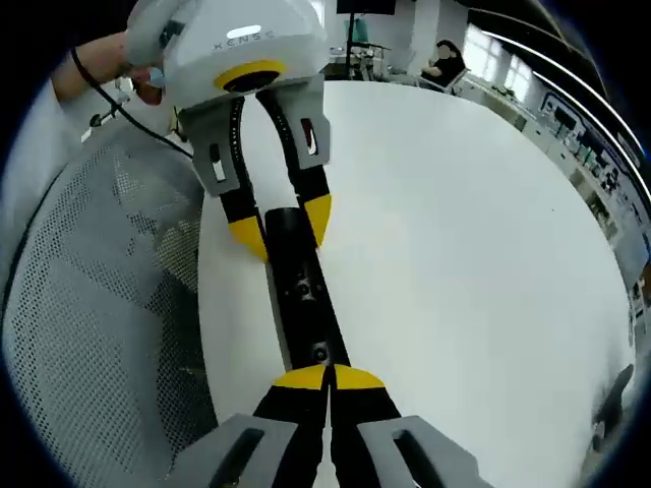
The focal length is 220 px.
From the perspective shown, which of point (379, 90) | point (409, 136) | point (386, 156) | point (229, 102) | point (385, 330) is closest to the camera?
point (229, 102)

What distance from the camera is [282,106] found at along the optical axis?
108mm

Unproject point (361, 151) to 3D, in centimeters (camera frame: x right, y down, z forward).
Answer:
(4.7, -15.0, 26.7)

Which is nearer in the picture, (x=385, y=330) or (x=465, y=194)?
(x=385, y=330)

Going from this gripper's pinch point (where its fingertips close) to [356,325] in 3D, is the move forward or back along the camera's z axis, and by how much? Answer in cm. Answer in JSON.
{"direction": "forward", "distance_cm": 2.5}

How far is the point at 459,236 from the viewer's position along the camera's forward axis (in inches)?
7.74

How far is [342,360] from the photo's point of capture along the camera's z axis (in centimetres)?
13.2

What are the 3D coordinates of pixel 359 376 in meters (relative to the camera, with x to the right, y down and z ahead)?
(0.015, 0.054, 0.088)

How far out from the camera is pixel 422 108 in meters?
0.412

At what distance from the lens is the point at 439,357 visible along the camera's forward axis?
13.7 centimetres

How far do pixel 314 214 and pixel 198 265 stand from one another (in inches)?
4.69

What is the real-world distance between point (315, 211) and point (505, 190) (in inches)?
12.81

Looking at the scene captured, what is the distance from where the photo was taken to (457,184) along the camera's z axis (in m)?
0.242

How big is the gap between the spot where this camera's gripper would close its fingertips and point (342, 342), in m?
0.012

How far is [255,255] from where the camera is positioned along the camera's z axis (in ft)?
0.596

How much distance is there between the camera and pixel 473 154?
30.1 cm

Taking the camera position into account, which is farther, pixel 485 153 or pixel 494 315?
pixel 485 153

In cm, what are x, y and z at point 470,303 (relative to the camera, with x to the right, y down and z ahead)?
(12.8, 3.9, 15.9)

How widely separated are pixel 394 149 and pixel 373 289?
0.733 ft

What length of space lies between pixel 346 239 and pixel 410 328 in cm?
9.5

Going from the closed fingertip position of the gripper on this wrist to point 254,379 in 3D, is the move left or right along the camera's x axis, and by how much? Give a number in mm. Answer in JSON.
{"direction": "left", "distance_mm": 63}

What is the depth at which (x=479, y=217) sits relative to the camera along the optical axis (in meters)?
0.213

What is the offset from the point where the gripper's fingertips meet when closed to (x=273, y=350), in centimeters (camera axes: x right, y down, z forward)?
(-5.1, 1.0, 1.4)

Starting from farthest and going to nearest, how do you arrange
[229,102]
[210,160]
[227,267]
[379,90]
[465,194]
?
[379,90] → [465,194] → [227,267] → [210,160] → [229,102]

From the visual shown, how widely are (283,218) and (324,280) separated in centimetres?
7.0

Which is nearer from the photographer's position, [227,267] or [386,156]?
[227,267]

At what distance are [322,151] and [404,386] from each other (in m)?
0.176
